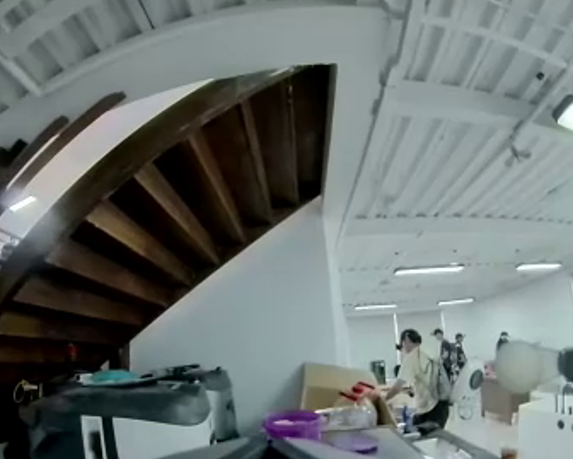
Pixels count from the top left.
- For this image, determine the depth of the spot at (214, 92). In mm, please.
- 1084 mm
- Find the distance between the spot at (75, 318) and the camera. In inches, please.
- 50.7 in
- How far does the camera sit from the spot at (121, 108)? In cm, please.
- 112.7 cm
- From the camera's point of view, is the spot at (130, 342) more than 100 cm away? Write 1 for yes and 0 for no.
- 1
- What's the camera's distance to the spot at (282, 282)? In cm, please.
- 200.8 cm
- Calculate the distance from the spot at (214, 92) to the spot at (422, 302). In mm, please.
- 5609 mm
